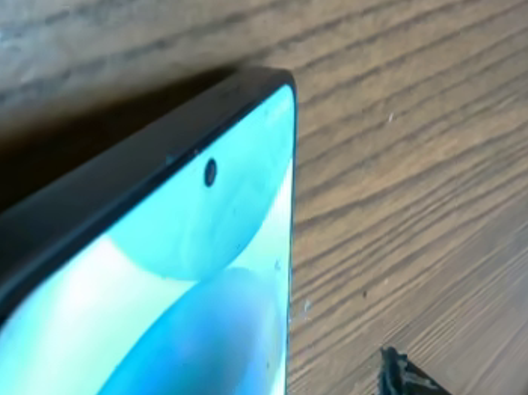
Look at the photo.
**Question:** depth of the phone
(in inches) Answer in a sentence.
**Answer:** Measured from the camera, the phone is 2.1 inches away.

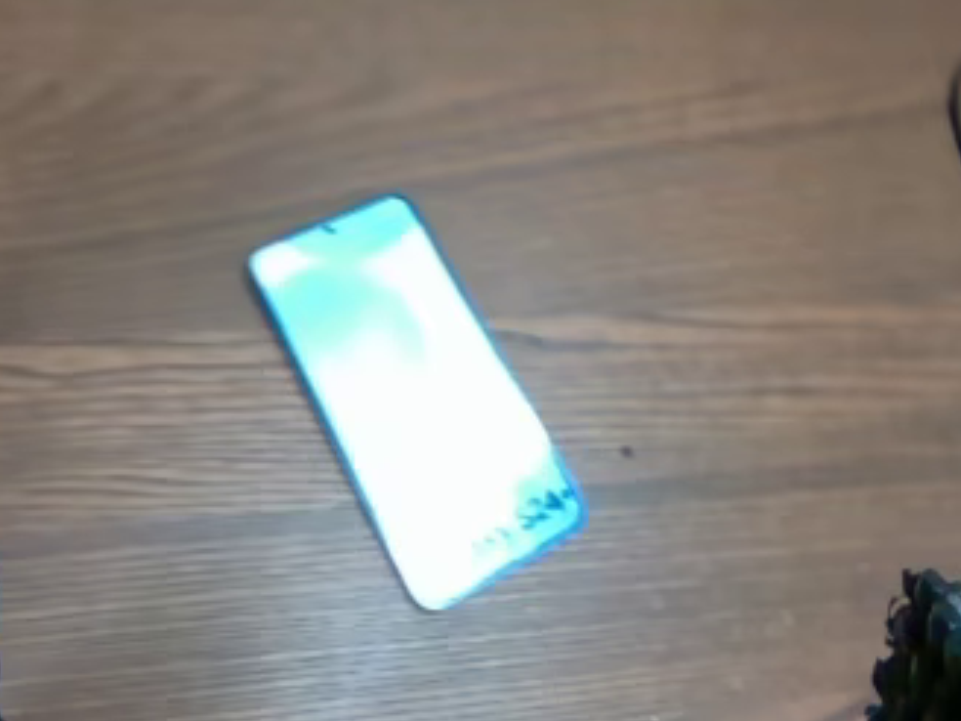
**Question:** depth of the phone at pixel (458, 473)
(in inches) Answer in a sentence.
**Answer:** Measured from the camera, the phone is 14.4 inches away.

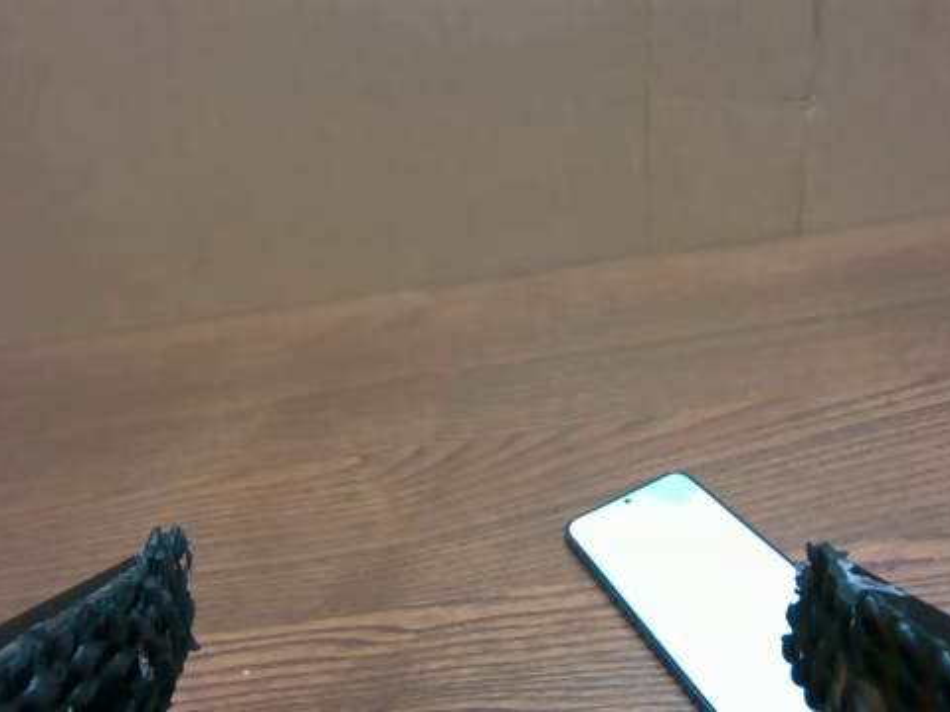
**Question:** depth of the phone
(in inches) Answer in a sentence.
**Answer:** Measured from the camera, the phone is 11.3 inches away.

